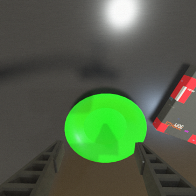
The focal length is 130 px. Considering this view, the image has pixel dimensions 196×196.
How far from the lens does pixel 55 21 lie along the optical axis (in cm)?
19.3

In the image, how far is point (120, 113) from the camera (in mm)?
243

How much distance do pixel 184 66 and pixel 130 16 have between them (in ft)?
0.386

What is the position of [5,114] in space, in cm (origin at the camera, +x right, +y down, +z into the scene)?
(-17.5, 3.2, 25.1)

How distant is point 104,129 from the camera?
0.840 feet

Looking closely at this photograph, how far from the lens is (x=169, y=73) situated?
21.9cm

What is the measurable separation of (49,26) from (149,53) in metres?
0.158

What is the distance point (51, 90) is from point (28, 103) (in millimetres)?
53

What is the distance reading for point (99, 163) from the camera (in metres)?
0.294

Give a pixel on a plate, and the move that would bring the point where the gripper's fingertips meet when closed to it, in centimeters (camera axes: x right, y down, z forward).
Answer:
(105, 127), offset (1.3, 1.5, 14.0)

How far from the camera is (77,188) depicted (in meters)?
0.324

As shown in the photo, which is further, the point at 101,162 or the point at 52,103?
the point at 101,162

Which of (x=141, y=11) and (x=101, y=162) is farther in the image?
(x=101, y=162)

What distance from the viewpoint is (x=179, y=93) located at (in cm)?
21.4

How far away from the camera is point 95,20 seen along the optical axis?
0.630 feet

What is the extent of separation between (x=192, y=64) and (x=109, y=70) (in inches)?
5.31

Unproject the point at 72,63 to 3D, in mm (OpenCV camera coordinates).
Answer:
(-42, -56, 215)

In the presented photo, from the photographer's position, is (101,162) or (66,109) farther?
(101,162)
